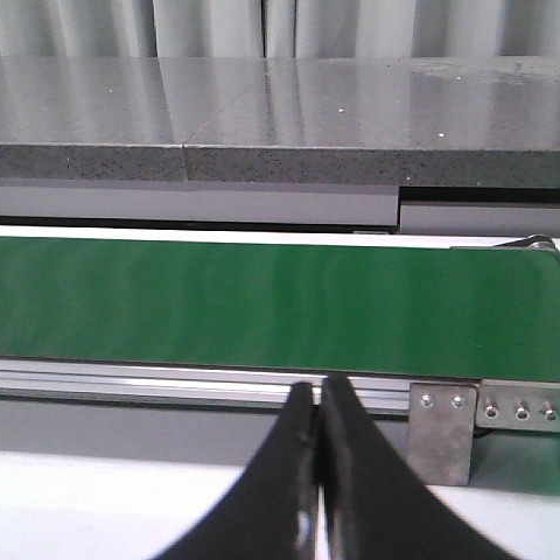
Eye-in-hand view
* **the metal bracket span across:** 3.2 centimeters
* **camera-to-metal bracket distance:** 28.8 centimeters
